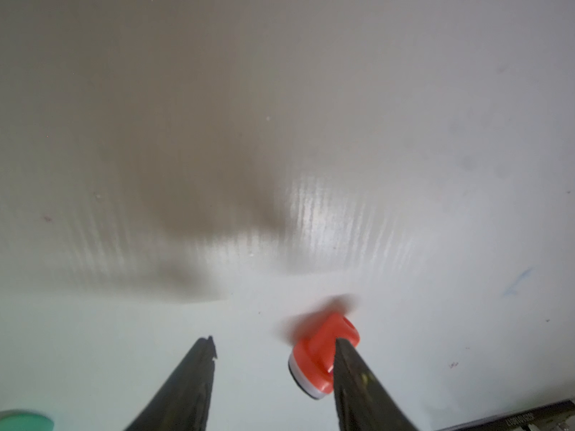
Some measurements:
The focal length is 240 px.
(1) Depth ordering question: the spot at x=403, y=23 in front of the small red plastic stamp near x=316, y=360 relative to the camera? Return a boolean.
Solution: true
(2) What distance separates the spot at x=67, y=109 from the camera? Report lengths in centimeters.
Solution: 6.0 cm
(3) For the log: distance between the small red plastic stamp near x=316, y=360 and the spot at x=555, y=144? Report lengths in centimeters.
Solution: 14.0 cm
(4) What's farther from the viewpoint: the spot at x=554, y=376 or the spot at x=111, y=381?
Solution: the spot at x=554, y=376
